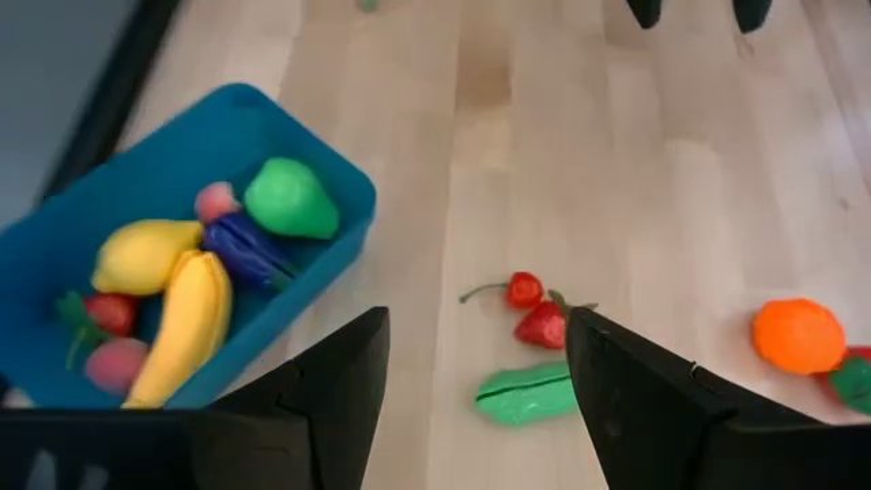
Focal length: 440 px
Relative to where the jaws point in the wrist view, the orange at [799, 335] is 96 millimeters down.
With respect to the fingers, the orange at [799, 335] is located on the right.
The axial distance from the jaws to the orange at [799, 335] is 155 millimeters.
